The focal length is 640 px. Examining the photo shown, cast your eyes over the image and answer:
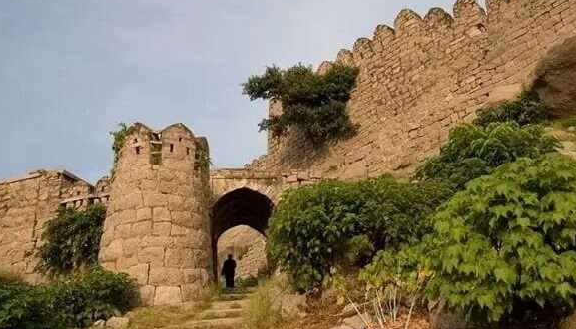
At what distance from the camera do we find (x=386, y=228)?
7899 mm

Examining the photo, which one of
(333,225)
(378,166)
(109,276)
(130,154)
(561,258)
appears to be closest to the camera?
(561,258)

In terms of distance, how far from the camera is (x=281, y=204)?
9028 mm

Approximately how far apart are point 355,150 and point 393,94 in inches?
77.4

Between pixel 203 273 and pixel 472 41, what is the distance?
9.25m

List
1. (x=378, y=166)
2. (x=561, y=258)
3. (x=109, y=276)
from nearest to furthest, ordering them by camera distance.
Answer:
1. (x=561, y=258)
2. (x=109, y=276)
3. (x=378, y=166)

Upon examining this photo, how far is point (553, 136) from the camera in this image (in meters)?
9.48

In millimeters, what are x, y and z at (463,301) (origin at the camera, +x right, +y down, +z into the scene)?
(1467, 1147, 5326)

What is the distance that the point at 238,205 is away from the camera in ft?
48.3

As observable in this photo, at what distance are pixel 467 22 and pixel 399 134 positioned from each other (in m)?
3.31

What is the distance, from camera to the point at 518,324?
5870mm

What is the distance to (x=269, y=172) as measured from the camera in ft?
45.8

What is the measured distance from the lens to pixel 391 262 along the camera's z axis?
277 inches

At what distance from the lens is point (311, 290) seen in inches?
324

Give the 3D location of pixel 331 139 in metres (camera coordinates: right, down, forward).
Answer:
(1.34, -0.77, 19.58)

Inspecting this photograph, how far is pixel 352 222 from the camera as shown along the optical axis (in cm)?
801

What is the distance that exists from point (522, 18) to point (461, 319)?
10437 millimetres

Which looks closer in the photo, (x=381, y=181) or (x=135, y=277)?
(x=381, y=181)

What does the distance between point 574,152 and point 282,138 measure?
14.5 m

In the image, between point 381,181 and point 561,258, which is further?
point 381,181

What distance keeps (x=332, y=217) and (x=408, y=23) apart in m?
11.3

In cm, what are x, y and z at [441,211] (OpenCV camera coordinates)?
(148, 46, 615)

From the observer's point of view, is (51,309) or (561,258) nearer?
(561,258)
